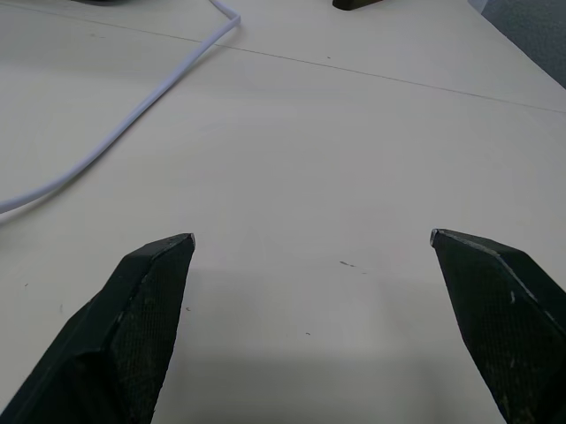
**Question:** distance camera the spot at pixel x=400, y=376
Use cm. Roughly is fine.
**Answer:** I'd say 11cm.

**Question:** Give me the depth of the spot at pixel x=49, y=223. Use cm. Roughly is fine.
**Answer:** Somewhere near 13cm.

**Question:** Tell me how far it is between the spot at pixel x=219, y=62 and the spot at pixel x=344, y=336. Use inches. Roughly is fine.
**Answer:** About 8in, straight-line.

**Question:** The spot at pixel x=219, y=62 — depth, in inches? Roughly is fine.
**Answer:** 9in.

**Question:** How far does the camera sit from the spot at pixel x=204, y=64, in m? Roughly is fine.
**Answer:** It's roughly 0.24m from the lens.

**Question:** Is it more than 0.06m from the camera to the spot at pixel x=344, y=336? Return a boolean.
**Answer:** True

